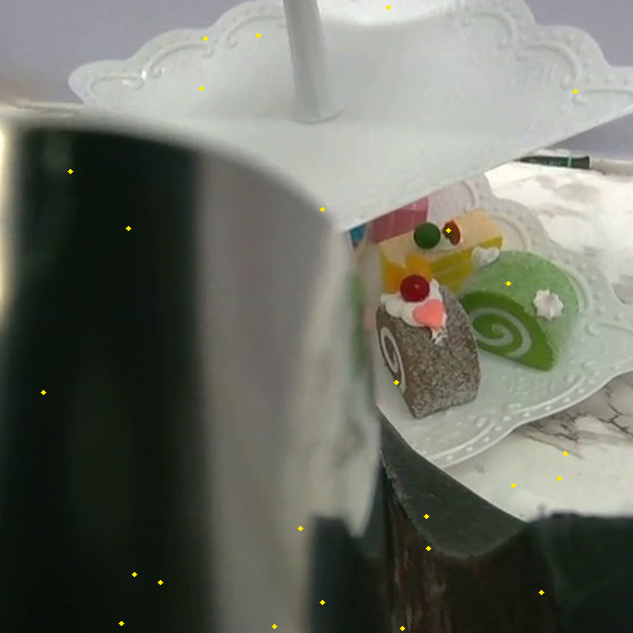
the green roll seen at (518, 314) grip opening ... 5.5 centimeters
